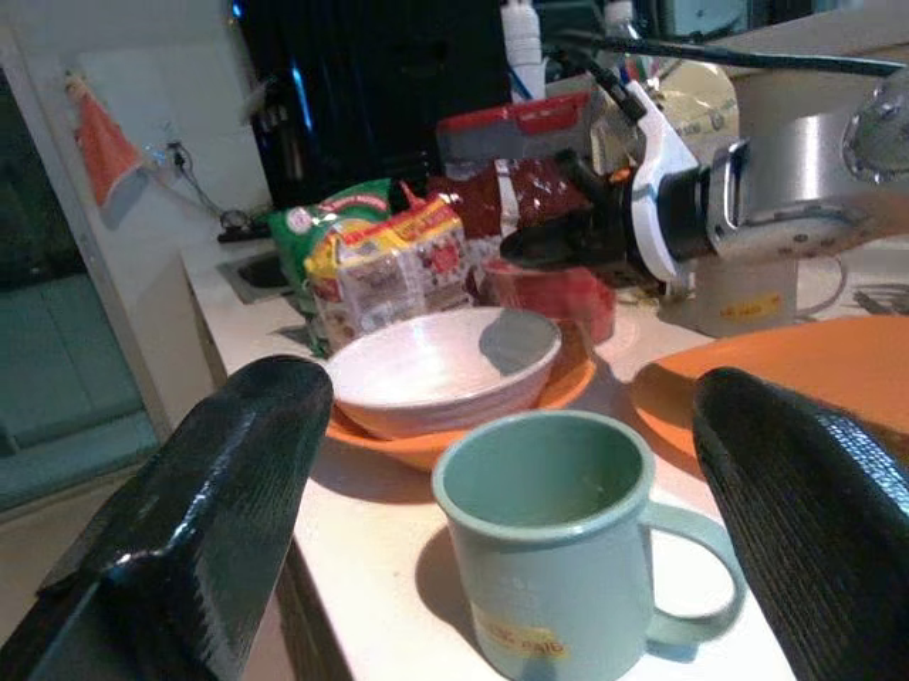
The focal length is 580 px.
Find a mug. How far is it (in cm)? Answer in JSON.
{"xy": [563, 554], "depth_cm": 19.9}
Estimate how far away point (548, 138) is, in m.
0.65
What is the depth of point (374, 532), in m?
0.34
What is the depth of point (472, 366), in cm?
44.7
